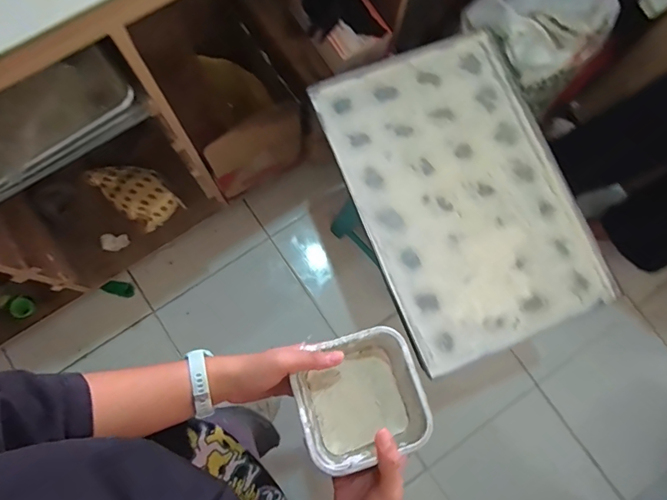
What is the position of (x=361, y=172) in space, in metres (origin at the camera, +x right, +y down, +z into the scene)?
(0.054, -0.154, 0.851)

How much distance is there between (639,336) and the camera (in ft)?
4.255

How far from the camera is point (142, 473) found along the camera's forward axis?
23.4 cm

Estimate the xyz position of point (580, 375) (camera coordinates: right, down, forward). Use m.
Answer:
(0.769, 0.391, 1.332)

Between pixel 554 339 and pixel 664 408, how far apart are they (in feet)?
1.211

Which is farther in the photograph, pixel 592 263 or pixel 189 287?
pixel 189 287

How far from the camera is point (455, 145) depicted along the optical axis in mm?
875

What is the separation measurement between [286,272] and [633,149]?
920 mm

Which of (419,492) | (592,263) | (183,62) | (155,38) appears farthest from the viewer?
(419,492)

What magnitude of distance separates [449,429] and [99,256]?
108.1 centimetres

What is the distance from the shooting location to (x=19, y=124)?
64.2cm

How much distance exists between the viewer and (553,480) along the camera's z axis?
3.841ft

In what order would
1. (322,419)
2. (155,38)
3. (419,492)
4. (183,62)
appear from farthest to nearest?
(419,492)
(183,62)
(155,38)
(322,419)

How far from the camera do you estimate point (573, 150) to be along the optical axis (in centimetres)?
108.7

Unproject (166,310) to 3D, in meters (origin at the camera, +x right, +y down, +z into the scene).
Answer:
(-0.492, 0.180, 1.249)

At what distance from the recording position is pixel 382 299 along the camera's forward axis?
129.8cm

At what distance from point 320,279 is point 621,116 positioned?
0.869m

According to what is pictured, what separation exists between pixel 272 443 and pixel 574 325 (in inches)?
36.52

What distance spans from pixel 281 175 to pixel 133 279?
1.709 feet

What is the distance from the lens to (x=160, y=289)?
4.087ft

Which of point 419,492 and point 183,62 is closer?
point 183,62

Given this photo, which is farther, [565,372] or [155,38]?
[565,372]

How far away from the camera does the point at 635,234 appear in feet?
3.342
